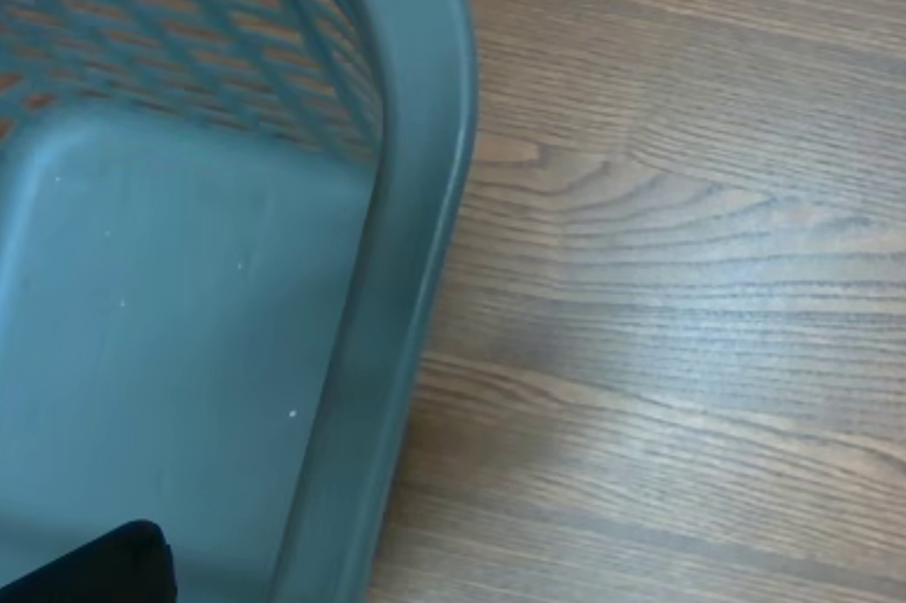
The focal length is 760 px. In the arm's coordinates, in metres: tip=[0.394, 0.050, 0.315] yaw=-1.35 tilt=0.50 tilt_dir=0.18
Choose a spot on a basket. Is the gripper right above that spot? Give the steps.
Basket: at (145, 61)
Going straight down, the gripper lands at: (544, 386)
Offset right in the picture ~ -0.169 m
Offset up in the picture ~ 0.140 m
Picture right, in the arm's axes = (cos(yaw), sin(yaw)) = (cos(-1.35), sin(-1.35)) = (0.219, -0.976)
Picture up, in the arm's axes = (-sin(yaw), cos(yaw)) = (0.976, 0.219)
Move = offset right * picture right + offset up * picture up = -0.169 * (0.219, -0.976) + 0.140 * (0.976, 0.219) = (0.100, 0.196) m
Target = tip + move = (0.394, 0.050) + (0.100, 0.196) = (0.494, 0.246) m
Length of the move = sqrt(0.100**2 + 0.196**2) = 0.220 m
Lined up (within 0.02 m)? 0.220 >= 0.02, so no
